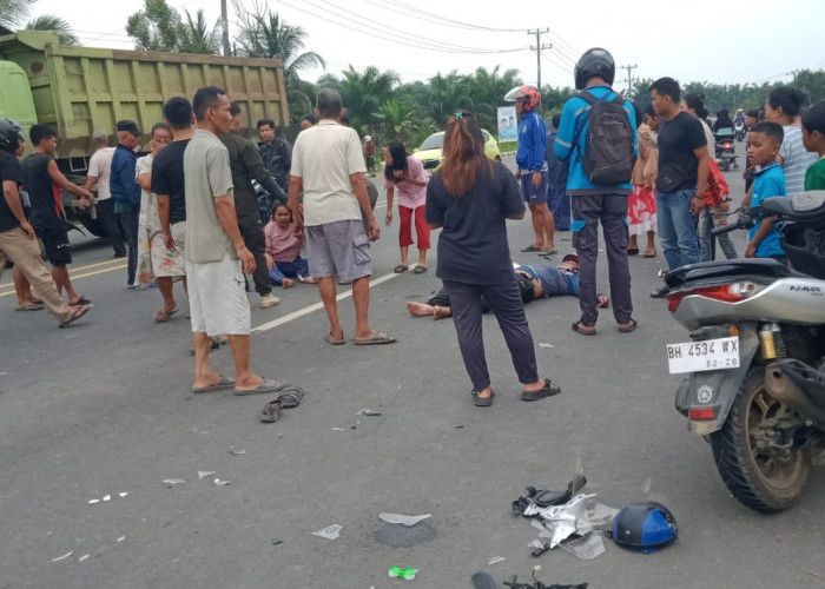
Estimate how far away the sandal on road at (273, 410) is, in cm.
494.9
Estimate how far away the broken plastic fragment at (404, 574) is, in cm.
311.8
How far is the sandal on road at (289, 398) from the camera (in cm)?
517.2
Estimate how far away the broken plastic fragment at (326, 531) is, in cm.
347.7
